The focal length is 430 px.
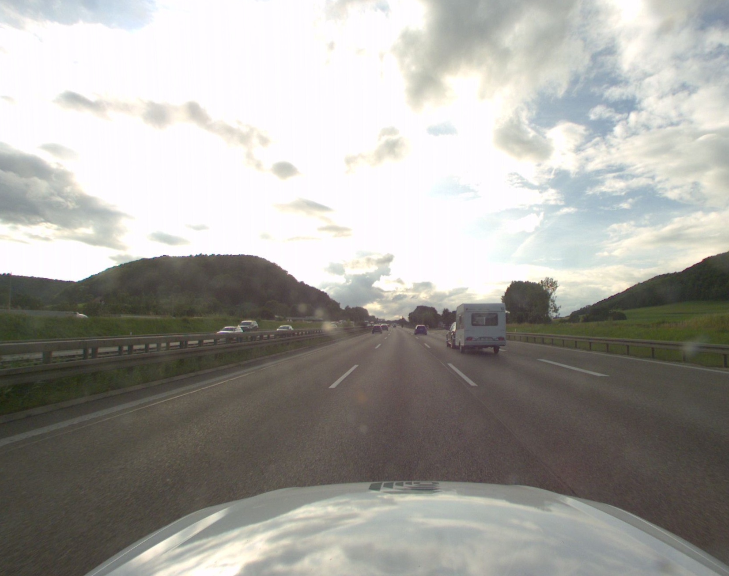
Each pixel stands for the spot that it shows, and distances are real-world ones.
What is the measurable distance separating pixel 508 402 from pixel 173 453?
5656 mm

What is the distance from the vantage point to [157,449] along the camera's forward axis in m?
5.46

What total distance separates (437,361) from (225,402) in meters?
10.3

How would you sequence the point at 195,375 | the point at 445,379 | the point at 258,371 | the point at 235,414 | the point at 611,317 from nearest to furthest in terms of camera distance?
the point at 235,414 < the point at 445,379 < the point at 195,375 < the point at 258,371 < the point at 611,317

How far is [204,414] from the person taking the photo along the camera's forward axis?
7.72 m

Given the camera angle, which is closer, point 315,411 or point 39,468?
point 39,468

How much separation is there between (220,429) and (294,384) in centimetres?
487

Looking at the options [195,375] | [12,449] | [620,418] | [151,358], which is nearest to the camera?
[12,449]

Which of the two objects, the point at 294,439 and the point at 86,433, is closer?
the point at 294,439

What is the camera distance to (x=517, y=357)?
18.1 m

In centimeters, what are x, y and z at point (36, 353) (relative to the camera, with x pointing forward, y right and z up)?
(951, -682, -138)

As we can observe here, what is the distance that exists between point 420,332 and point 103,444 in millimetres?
55300

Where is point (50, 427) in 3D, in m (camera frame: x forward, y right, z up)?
(6.98, -4.86, -2.17)

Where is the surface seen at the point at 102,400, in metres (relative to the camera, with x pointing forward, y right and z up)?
(9.40, -5.50, -2.37)

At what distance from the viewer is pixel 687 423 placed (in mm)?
5741

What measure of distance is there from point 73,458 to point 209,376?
27.8ft

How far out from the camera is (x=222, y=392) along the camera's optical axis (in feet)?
33.8

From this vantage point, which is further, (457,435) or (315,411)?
(315,411)

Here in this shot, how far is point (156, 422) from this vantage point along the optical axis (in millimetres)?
7140

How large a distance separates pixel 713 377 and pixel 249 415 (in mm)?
11524

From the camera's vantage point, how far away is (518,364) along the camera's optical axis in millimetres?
15223

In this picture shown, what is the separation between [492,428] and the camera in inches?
233

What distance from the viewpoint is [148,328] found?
50.2 meters
